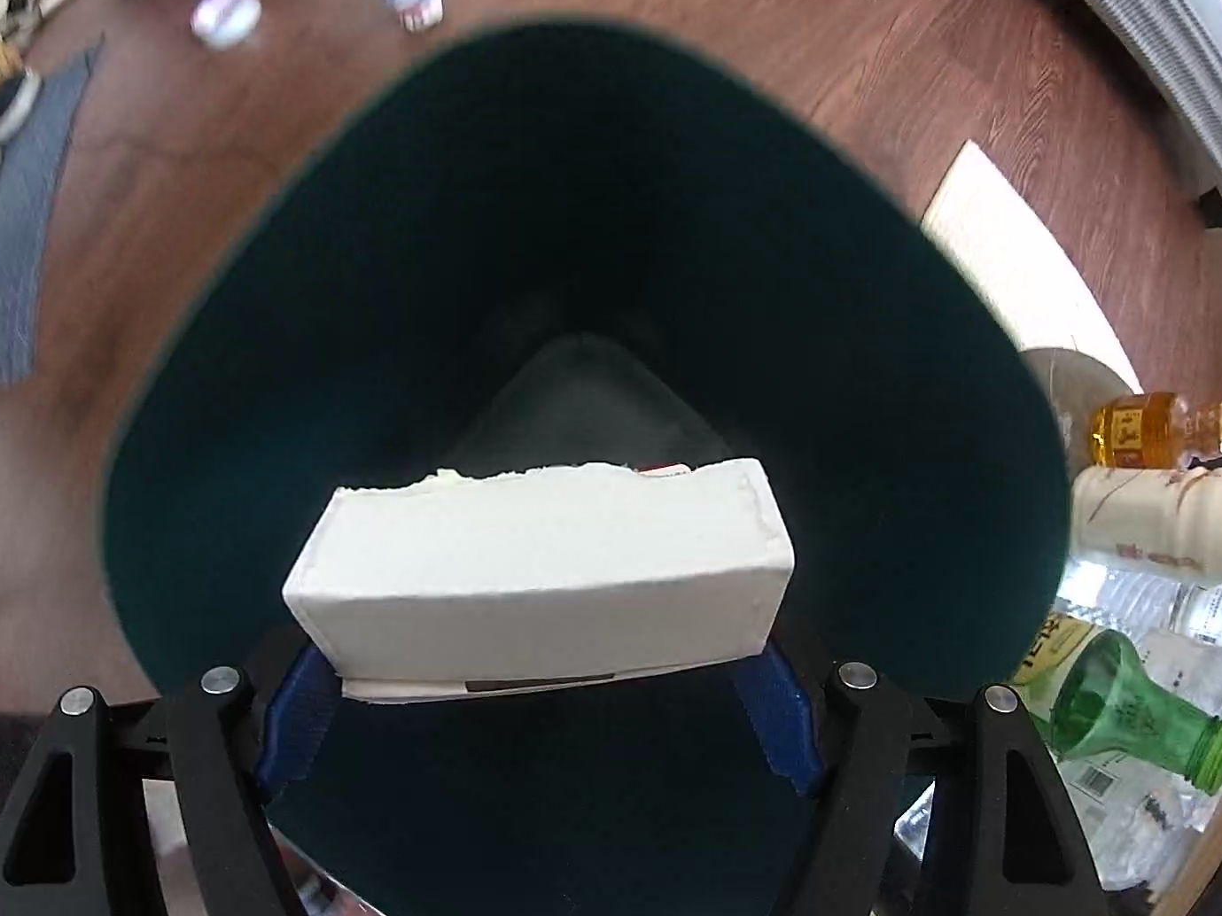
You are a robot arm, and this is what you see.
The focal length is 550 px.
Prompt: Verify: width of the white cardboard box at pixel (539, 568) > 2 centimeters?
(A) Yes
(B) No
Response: A

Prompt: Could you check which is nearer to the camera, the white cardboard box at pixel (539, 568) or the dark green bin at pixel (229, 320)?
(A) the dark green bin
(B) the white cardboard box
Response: B

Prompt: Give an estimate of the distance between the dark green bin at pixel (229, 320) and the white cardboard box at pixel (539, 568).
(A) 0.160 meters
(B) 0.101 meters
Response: B

